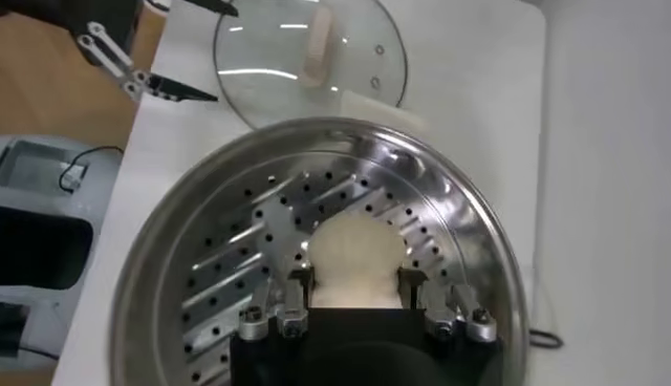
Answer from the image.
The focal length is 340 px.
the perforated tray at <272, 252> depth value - 30 cm.
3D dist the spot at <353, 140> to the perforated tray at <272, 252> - 12 cm.
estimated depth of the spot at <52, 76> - 103 cm.
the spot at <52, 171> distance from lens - 88 cm.
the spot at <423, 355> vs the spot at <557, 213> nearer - The spot at <423, 355>.
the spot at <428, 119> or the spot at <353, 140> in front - The spot at <353, 140>.
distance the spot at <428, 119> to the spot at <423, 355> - 43 cm.
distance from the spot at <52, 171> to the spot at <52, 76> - 36 cm.
